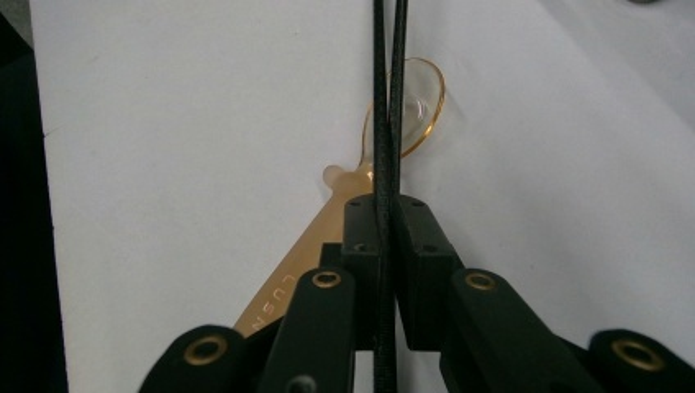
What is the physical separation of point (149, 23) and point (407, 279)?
0.635ft

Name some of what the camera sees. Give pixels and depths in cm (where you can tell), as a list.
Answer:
- chopsticks (381, 97)
- spoon (425, 97): 14.6 cm

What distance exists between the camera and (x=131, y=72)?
0.575ft

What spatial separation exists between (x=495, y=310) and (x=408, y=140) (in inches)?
3.50

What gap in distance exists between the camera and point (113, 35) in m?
0.19

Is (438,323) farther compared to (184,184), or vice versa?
(184,184)

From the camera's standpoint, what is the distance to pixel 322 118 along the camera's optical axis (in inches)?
5.88

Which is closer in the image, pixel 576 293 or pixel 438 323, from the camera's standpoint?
pixel 438 323

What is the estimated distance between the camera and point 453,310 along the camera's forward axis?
2.61 inches

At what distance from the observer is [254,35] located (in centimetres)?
17.2

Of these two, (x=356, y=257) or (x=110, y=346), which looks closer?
(x=356, y=257)

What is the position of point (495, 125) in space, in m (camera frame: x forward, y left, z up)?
(0.137, -0.058, 0.028)

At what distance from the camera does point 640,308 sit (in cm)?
10.9

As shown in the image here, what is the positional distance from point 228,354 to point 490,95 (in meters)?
0.13

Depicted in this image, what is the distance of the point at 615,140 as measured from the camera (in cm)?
12.8

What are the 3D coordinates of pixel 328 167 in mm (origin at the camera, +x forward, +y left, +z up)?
(140, 7, 12)

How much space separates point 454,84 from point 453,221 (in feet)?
0.19

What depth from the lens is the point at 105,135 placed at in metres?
0.16
